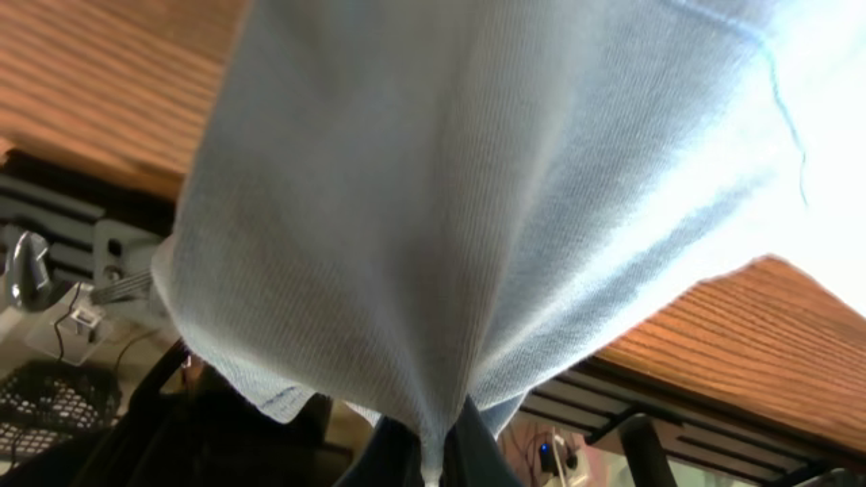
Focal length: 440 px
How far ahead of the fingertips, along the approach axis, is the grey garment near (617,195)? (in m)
0.093 metres.
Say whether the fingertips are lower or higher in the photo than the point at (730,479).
Higher.
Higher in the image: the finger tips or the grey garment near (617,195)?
The grey garment near (617,195).
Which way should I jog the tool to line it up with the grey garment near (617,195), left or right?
Right.
